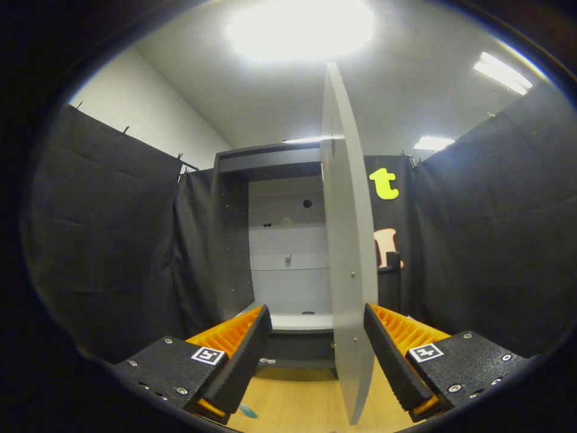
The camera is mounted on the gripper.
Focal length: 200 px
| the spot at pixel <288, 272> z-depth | 0.766 m |
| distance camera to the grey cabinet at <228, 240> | 0.644 m |
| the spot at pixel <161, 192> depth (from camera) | 1.259 m |
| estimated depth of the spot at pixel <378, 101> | 1.913 m |
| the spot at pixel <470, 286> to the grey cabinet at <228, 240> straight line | 1.152 m |
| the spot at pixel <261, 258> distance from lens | 0.801 m |
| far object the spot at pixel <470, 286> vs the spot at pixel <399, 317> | the spot at pixel <470, 286> |
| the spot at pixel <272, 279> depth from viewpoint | 0.771 m |
